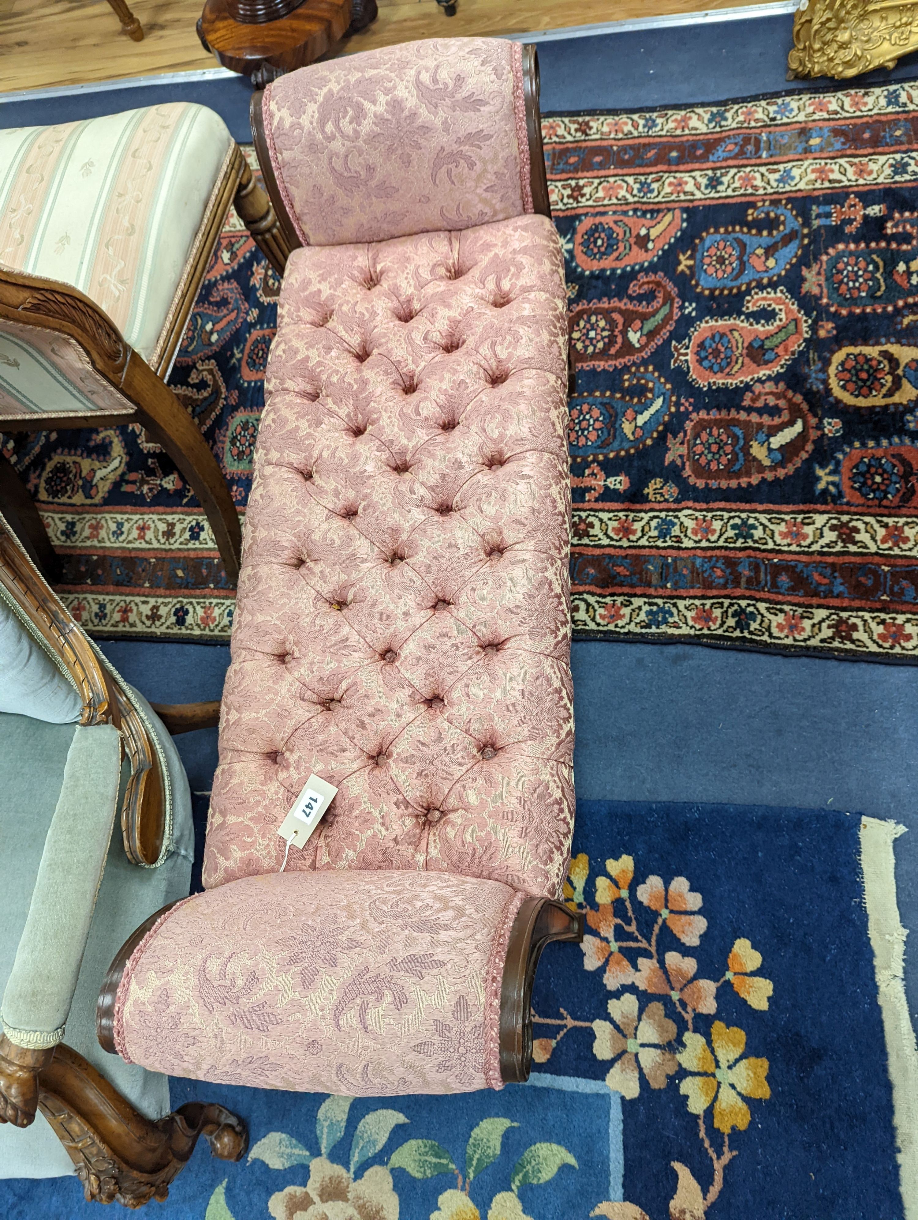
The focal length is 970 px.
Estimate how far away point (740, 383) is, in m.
1.620
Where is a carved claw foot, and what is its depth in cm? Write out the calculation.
Position in the image: (211, 1130)
Opposite edges: (169, 1115), (248, 1143)
Span in the image = sqrt((248 - 169)^2 + (1143 - 1115)^2) = 84 px
True span ≈ 10.8 cm
Depth = focal length * true span / span in the image = 970 * 10.8 / 84 = 124.7 cm
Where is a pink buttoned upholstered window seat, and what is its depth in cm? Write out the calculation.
Position in the image: (393, 610)
Opposite edges: (341, 1086), (444, 39)
Span in the image = sqrt((444 - 341)^2 + (1086 - 39)^2) = 1052 px
True span ≈ 127.7 cm
Depth = focal length * true span / span in the image = 970 * 127.7 / 1052 = 117.7 cm
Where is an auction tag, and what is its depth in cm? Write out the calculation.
Position in the image: (307, 810)
Opposite edges: (288, 843), (326, 780)
Span in the image = sqrt((326 - 288)^2 + (843 - 780)^2) = 74 px
True span ≈ 8.5 cm
Depth = focal length * true span / span in the image = 970 * 8.5 / 74 = 111.4 cm
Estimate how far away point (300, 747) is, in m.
1.157
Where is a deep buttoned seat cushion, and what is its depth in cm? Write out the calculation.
Position in the image: (408, 566)
Opposite edges: (384, 864), (433, 234)
Span in the image = sqrt((433 - 384)^2 + (864 - 234)^2) = 632 px
True span ≈ 78.1 cm
Depth = focal length * true span / span in the image = 970 * 78.1 / 632 = 119.9 cm
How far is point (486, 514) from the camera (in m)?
1.200
